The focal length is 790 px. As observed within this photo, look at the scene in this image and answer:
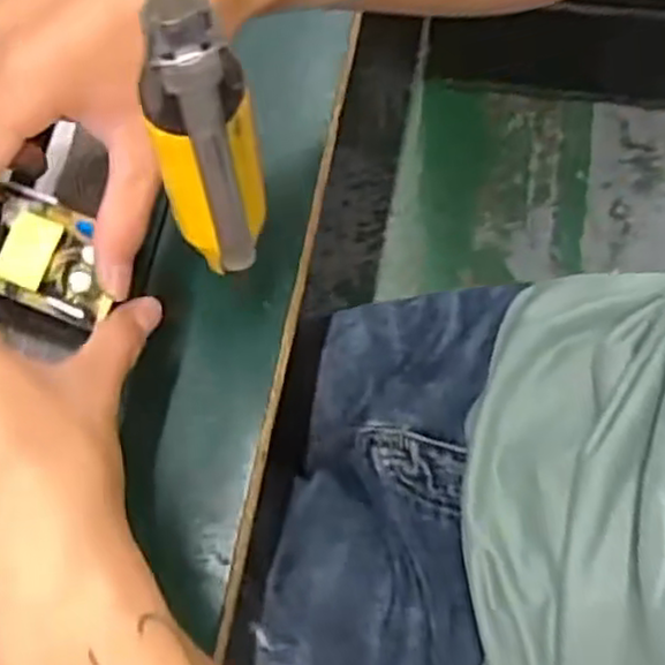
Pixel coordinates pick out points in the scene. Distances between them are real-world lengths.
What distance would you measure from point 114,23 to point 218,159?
7.2 centimetres

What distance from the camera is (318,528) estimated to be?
48.5cm

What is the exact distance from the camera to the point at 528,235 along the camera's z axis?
4.046 ft

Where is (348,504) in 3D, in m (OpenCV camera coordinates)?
(0.006, 0.105, 0.496)

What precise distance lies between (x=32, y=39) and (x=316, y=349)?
345mm

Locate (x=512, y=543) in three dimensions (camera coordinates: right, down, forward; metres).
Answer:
(0.093, 0.114, 0.453)

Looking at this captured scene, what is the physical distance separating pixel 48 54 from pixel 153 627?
0.612 ft

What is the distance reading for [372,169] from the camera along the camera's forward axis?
1.275 meters

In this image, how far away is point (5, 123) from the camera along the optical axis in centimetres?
25.7

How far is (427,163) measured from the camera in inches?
50.60

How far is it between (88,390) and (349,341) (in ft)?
1.015

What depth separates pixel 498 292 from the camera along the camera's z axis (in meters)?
0.564

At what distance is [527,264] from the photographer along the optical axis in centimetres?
121.5

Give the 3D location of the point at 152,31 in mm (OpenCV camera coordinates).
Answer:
(-51, -84, 214)

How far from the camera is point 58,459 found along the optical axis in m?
0.242

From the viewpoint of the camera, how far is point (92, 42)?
0.848 ft

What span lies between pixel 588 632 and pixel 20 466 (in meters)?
0.292

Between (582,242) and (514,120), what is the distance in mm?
222
